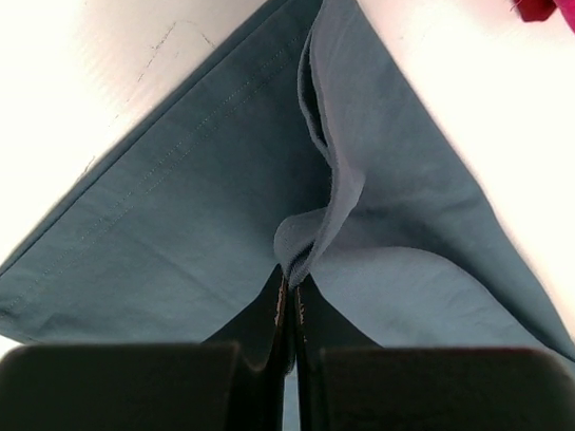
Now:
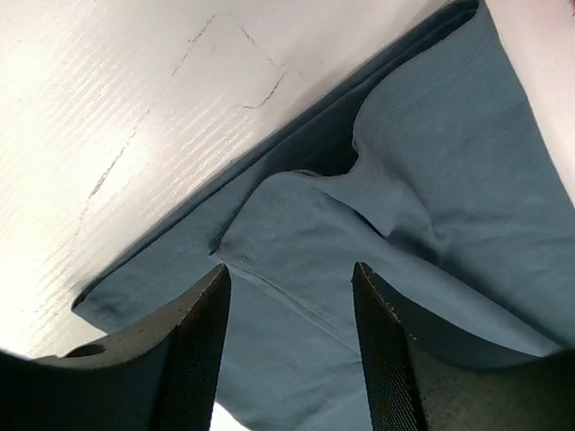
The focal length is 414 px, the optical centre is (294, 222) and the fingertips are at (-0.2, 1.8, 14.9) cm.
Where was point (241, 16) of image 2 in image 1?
[200, 22]
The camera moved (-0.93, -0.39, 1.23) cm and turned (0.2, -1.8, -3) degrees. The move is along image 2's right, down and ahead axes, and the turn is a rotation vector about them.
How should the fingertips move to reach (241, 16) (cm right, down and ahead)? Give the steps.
Same point in image 1: (200, 22)
Lens distortion: small
With the camera's turn undone = (200, 22) rotated by (-0.2, 1.8, 3) degrees = (224, 21)
Parallax in x = 224 - 241 = -17 px
Pixels from centre = 224 - 294 = -70 px
Depth = (focal length * move right - pixels from centre * move ahead) / parallax = (414 * (-0.93) - (-70) * 1.23) / (-17) = (-385.02 - (-86.1)) / (-17) = -298.92 / (-17) = 17.6 cm
Right of the camera = (x - centre x) * depth / focal length = (241 - 294) * 17.6 / 414 = -2.3 cm
Down from the camera = (y - centre y) * depth / focal length = (16 - 222) * 17.6 / 414 = -8.8 cm
Offset = (right, down, depth) - fingertips = (-2.3, -8.8, 17.6) - (-0.2, 1.8, 14.9) = (-2.1, -10.6, 2.7) cm
Between the fingers? no
